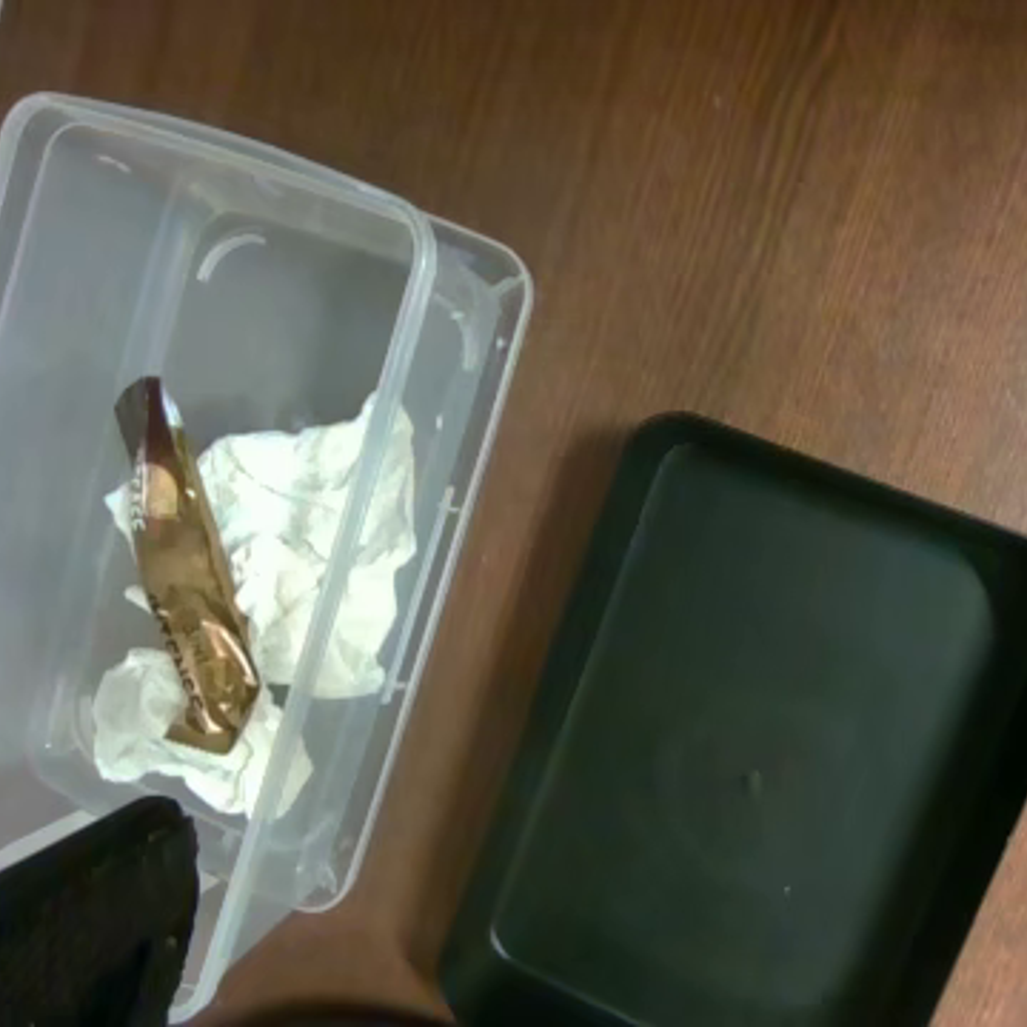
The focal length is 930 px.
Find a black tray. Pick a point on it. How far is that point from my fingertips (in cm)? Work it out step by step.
Where the fingertips would meet: pixel (629, 851), depth ≈ 9.5 cm
Black tray: pixel (820, 651), depth ≈ 38.4 cm
Ahead = object depth − fingertip depth = 38.4 − 9.5 = 28.9 cm
Right of the fingertips ≈ 7.9 cm
Down from the fingertips ≈ 2.3 cm
Distance = √(ahead² + right² + down²) = √(28.9² + 7.9² + 2.3²) = 30.0 cm
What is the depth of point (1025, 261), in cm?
36.6
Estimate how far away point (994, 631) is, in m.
0.37
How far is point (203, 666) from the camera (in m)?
0.38
